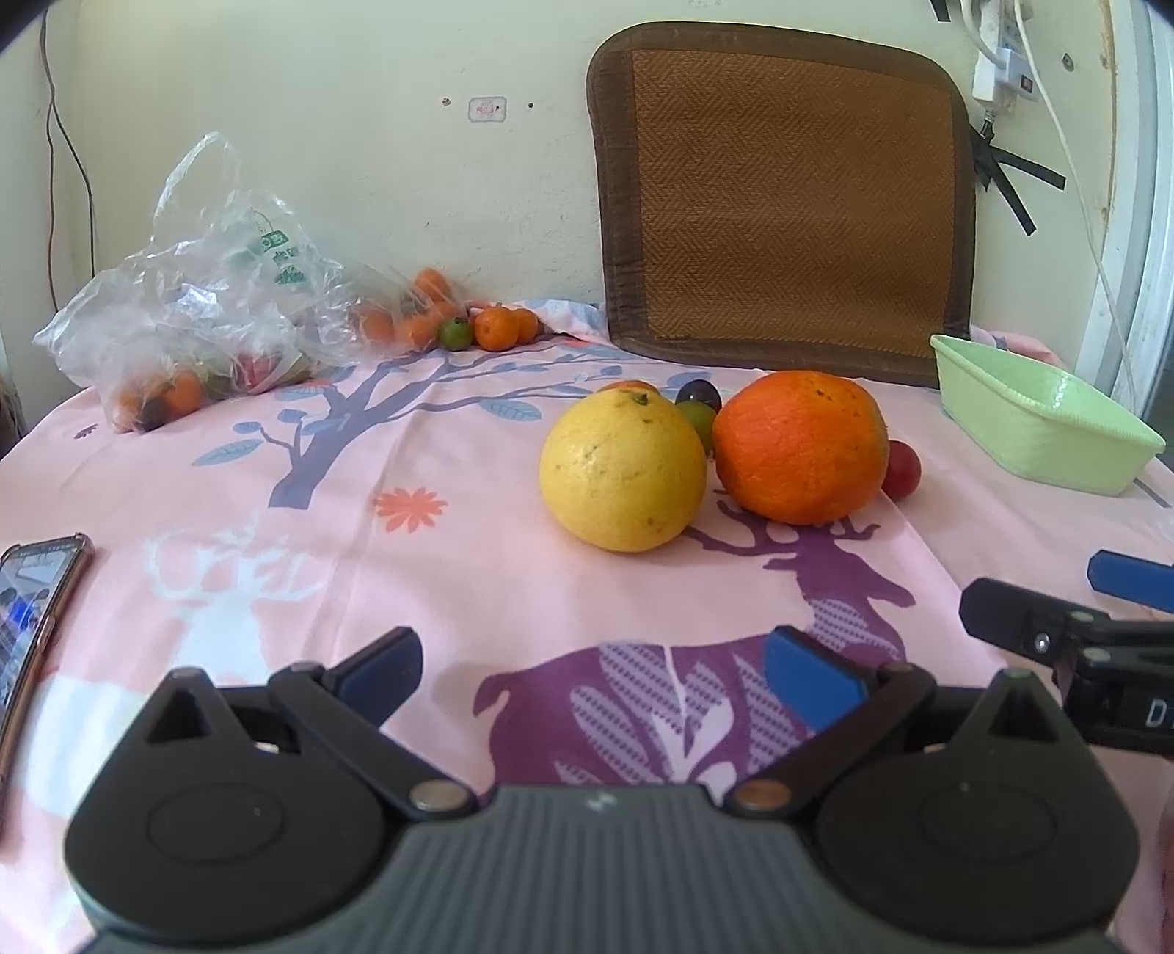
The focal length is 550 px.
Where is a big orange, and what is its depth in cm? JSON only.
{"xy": [800, 442], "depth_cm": 19.3}
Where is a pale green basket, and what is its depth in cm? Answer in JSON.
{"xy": [1033, 415], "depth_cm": 24.9}
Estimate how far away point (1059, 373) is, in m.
0.361
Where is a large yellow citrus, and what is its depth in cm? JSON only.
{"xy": [621, 468], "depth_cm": 18.6}
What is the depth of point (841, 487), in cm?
19.8
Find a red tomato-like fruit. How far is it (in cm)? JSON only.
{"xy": [902, 475], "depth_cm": 23.9}
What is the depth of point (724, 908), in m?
0.041
